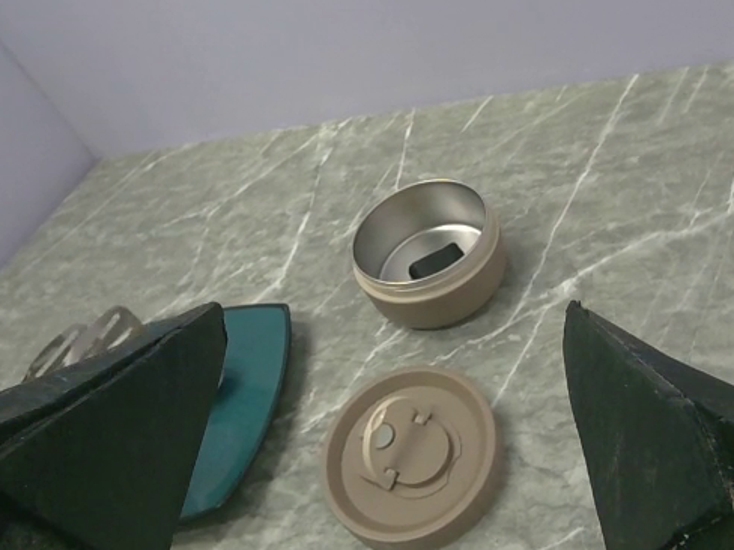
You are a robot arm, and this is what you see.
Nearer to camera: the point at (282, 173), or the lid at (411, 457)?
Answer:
the lid at (411, 457)
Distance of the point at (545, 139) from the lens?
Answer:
about 54.4 centimeters
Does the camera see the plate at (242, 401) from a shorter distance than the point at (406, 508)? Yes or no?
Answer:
no
